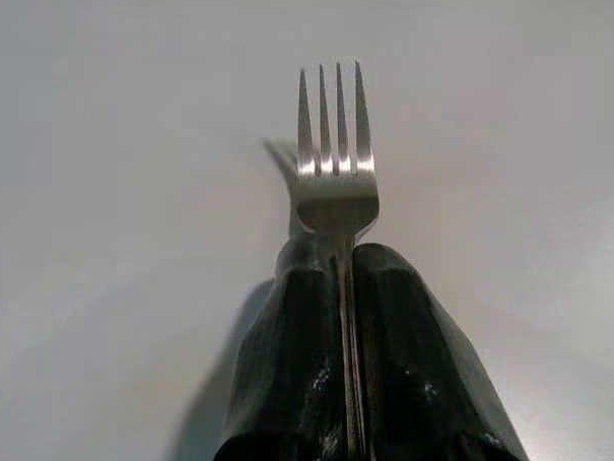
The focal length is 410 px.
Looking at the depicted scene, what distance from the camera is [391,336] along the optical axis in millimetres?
66

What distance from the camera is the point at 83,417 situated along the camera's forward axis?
97 millimetres

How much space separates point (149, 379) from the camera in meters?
0.102

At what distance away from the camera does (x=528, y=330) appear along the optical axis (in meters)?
0.113

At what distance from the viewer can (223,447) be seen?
6.1 centimetres

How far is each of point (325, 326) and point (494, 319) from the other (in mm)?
70

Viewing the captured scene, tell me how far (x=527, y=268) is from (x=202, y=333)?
9.9 centimetres

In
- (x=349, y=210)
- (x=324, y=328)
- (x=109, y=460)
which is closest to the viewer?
(x=324, y=328)

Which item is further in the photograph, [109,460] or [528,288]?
[528,288]

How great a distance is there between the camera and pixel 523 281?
124mm

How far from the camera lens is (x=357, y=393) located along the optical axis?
0.071m

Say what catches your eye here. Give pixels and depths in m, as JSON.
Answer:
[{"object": "silver fork", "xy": [337, 183], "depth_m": 0.120}]

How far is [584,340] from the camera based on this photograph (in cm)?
11.2

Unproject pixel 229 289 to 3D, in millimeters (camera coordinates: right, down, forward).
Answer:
(-22, 17, 119)

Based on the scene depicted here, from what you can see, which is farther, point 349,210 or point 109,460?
point 349,210

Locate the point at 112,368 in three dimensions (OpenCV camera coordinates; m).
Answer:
(-0.049, 0.035, 0.104)

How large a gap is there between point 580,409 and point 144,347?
110 millimetres
